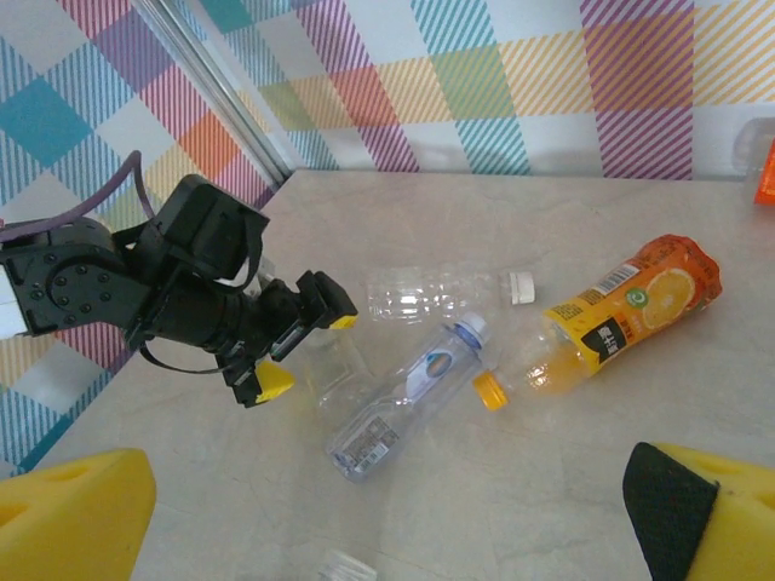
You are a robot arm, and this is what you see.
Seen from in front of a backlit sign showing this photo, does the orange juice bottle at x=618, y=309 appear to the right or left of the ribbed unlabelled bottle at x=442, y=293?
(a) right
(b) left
a
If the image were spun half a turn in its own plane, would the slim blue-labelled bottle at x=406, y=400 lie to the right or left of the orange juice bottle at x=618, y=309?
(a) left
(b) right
b
